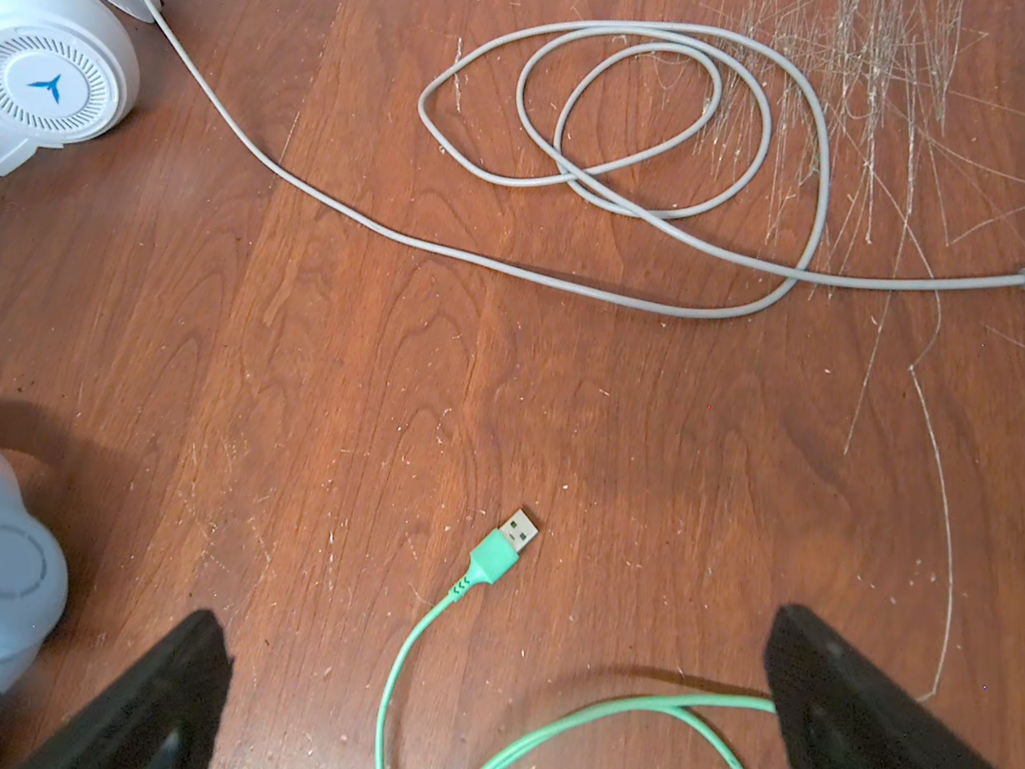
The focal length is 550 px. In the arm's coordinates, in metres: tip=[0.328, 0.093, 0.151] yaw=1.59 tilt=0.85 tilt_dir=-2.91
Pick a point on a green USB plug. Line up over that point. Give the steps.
Green USB plug: pixel (502, 547)
Going straight down, the gripper lands at: (572, 583)
Gap right in the picture ≈ -0.028 m
Gap up in the picture ≈ 0.014 m
Picture right, in the arm's axes = (cos(yaw), sin(yaw)) = (cos(1.59), sin(1.59)) = (-0.019, 1.000)
Picture up, in the arm's axes = (-sin(yaw), cos(yaw)) = (-1.000, -0.019)
Move = gap right · picture right + gap up · picture up = -0.028 · (-0.019, 1.000) + 0.014 · (-1.000, -0.019) = (-0.013, -0.028) m
Goal = tip + move = (0.328, 0.093) + (-0.013, -0.028) = (0.315, 0.065) m
Length of the move = √((-0.013)² + (-0.028)²) = 0.031 m
Lined up to begin with (within 0.02 m)? 0.031 ≥ 0.02, so no
